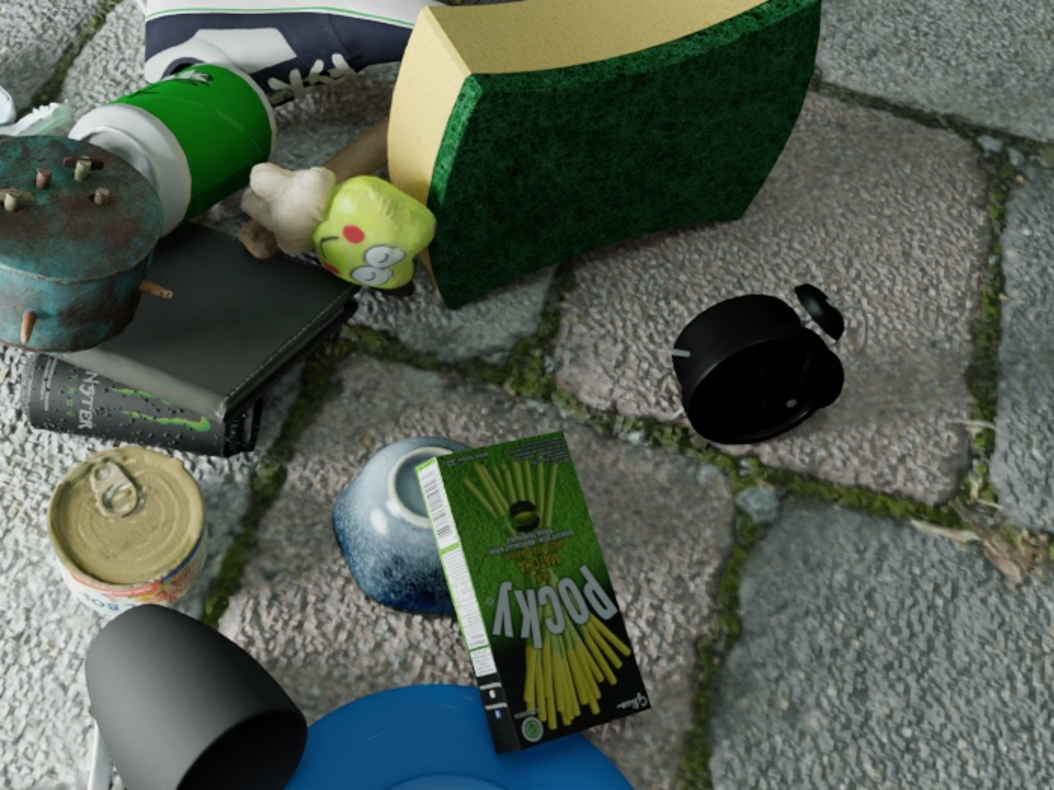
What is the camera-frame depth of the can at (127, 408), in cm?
81.1
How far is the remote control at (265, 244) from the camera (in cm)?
89.5
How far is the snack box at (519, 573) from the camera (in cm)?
71.8
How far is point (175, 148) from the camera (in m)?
0.84
